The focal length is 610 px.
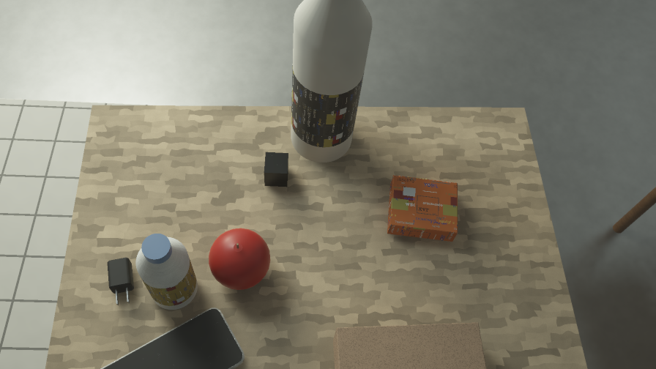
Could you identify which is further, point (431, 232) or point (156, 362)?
point (431, 232)

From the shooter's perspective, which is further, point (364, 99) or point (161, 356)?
point (364, 99)

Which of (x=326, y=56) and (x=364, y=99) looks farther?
(x=364, y=99)

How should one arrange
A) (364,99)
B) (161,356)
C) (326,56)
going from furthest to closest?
(364,99) > (161,356) > (326,56)

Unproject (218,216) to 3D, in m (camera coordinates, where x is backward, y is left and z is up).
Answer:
(-0.815, 0.145, -0.042)

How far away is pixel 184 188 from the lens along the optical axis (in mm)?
832

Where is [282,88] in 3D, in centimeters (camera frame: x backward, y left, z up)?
(-182.7, 13.4, 28.4)

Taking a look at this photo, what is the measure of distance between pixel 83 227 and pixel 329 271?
32.4cm

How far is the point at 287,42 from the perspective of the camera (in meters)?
1.915

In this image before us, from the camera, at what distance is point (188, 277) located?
2.314 feet

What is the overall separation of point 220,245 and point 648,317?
1.276 meters

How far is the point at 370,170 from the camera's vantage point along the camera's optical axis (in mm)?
864

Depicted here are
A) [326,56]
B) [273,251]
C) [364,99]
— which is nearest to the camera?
[326,56]

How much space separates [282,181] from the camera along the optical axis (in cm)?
82.9

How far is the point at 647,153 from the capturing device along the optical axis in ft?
5.906

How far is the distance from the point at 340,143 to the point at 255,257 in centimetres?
20.8

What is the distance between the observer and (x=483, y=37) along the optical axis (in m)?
1.981

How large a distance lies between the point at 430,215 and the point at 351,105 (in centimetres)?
17.9

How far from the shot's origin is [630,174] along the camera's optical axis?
5.773ft

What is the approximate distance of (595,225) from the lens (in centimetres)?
167.2

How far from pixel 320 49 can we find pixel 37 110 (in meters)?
0.461

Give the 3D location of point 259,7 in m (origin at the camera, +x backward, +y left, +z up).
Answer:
(-1.980, 0.221, 0.570)
